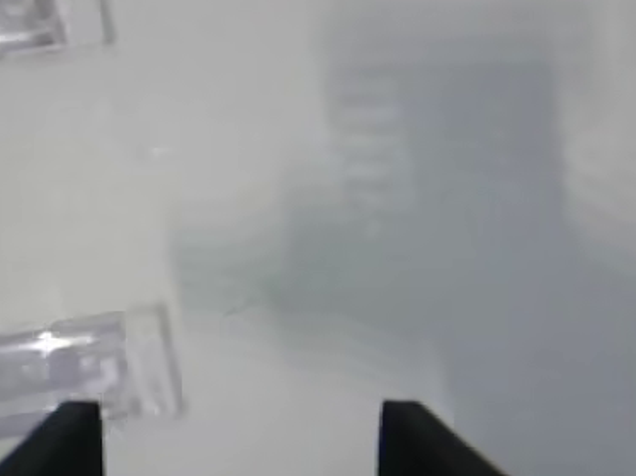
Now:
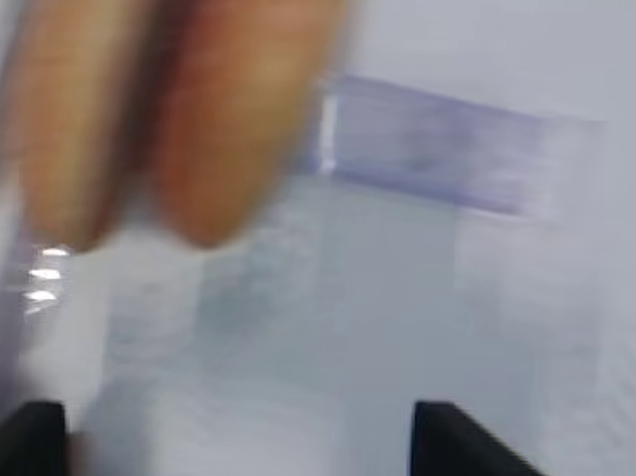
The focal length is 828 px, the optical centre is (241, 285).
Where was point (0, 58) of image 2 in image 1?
out of view
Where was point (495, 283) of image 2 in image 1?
out of view
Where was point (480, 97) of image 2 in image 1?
out of view
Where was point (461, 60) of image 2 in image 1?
out of view
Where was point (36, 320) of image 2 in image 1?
out of view
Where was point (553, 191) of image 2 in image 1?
out of view
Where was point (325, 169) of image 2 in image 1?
out of view
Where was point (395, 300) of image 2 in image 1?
out of view
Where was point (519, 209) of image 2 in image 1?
out of view
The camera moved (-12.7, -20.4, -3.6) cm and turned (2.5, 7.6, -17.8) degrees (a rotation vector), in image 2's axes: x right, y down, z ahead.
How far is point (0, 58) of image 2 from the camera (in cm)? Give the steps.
Match in image 1: out of view, so can't triangulate
Depth by eye ≈ 25.6 cm
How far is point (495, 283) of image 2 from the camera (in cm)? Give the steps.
Match in image 1: out of view, so can't triangulate
Depth by eye ≈ 28.1 cm
